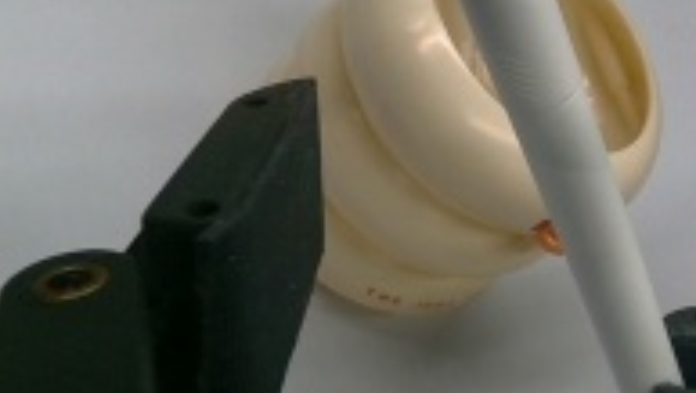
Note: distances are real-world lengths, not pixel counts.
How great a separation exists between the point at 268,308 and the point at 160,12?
0.209 metres

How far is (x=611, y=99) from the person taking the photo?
0.759ft

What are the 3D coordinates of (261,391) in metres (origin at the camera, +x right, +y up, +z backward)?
(-0.008, -0.019, -0.082)

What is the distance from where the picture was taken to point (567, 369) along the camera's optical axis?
0.289 meters

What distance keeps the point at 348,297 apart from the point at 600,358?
0.379 feet

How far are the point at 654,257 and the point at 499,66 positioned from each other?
26.5 centimetres

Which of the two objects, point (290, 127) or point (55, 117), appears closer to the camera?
point (290, 127)

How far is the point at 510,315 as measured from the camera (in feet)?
0.943

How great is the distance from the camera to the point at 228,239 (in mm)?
74

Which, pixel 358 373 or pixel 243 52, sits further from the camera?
pixel 243 52

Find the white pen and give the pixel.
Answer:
(557, 149)

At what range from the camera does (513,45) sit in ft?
0.344

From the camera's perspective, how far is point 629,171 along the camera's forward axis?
198 millimetres

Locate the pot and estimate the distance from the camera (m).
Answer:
[430,171], 0.190 m

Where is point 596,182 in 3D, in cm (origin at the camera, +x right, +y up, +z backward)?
(3.9, 0.2, -11.9)

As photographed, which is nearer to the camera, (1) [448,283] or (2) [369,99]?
(2) [369,99]

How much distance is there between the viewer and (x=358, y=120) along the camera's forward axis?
20.1 centimetres

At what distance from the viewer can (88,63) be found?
25.2 centimetres

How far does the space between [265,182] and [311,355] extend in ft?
0.553
